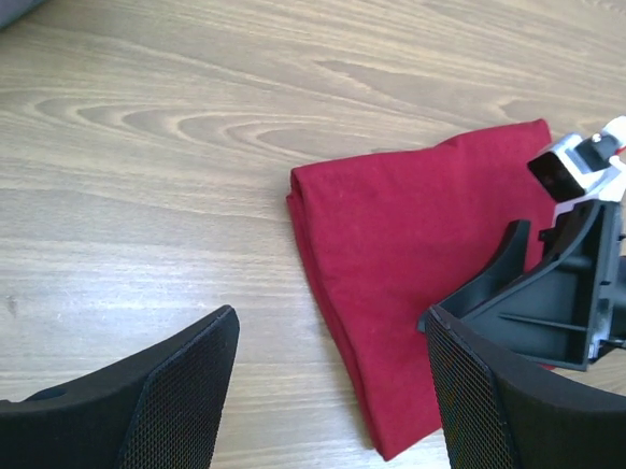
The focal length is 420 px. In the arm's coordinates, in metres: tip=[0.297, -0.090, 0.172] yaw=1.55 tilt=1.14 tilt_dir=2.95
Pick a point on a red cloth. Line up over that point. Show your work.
Red cloth: pixel (395, 228)
Spot straight below the gripper: (261, 341)
Error right in the image ≈ 0.096 m
Error up in the image ≈ 0.086 m
Image right, in the arm's axes = (cos(yaw), sin(yaw)) = (cos(1.55), sin(1.55)) = (0.021, 1.000)
Image up, in the arm's axes = (-sin(yaw), cos(yaw)) = (-1.000, 0.021)
Move = error right × image right + error up × image up = 0.096 × (0.021, 1.000) + 0.086 × (-1.000, 0.021) = (-0.084, 0.098) m
Goal = tip + move = (0.297, -0.090) + (-0.084, 0.098) = (0.213, 0.008) m
Distance to move = √((-0.084)² + 0.098²) = 0.129 m
Lined up already (within 0.02 m)? 0.129 ≥ 0.02, so no
